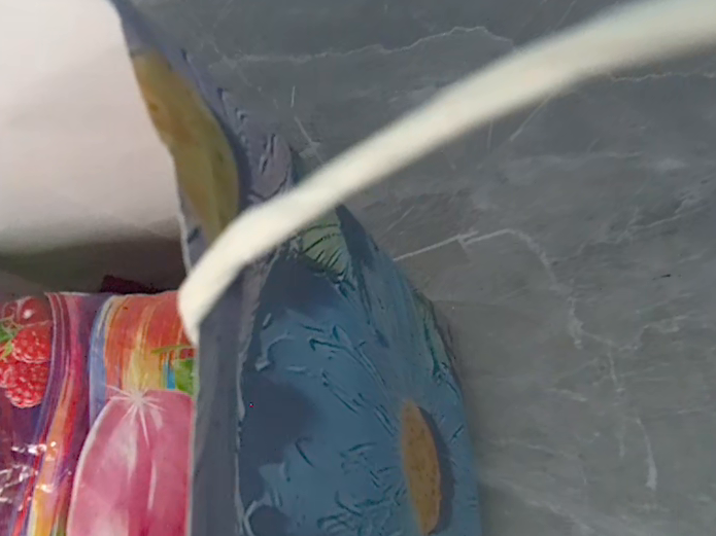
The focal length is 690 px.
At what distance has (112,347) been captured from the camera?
0.491 ft

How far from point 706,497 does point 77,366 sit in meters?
0.261

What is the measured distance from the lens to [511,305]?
348mm

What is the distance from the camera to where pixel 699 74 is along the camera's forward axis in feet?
1.188

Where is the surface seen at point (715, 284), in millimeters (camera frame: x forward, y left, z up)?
(334, -139, -9)

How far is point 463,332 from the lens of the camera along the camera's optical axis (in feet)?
1.144

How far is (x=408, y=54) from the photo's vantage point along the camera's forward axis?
1.313 feet

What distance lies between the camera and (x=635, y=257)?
343 mm

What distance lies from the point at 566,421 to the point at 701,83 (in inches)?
5.95

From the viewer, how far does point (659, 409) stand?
32.2cm

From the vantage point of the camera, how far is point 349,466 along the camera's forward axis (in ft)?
0.493

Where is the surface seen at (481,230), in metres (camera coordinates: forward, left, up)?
(0.362, -0.053, 0.015)

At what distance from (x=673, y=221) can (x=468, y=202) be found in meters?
0.083

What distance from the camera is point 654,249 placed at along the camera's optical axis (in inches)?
13.51

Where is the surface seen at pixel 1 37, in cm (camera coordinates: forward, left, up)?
(12.6, 6.9, 4.2)
